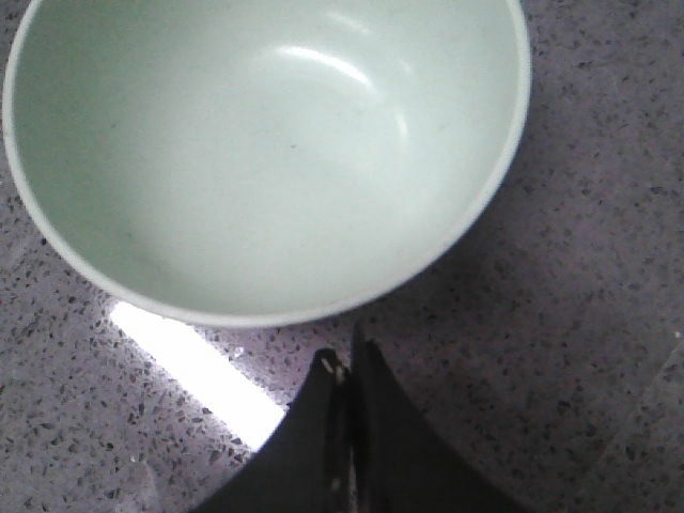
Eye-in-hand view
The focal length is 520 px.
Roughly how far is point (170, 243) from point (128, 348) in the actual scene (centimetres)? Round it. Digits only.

4

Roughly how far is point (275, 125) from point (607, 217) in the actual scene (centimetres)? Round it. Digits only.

12

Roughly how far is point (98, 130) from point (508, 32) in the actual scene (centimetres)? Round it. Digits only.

12

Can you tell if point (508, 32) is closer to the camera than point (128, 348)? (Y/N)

Y

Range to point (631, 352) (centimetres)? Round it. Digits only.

16

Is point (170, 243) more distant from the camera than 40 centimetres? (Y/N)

N

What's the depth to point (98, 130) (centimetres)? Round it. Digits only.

16

